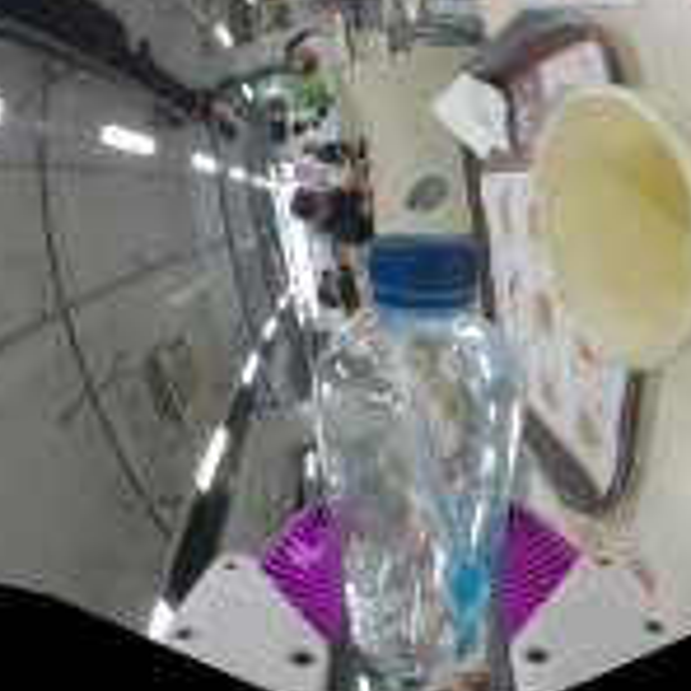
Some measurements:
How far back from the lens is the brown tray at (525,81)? 27.1 cm
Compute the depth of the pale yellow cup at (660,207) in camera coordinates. 12.7 cm
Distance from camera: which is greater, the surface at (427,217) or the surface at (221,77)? The surface at (221,77)
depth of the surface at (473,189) 44.7 cm
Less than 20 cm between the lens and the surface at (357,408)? Yes
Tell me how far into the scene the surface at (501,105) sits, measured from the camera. 30.6 cm
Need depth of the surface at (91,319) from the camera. 351.3 cm
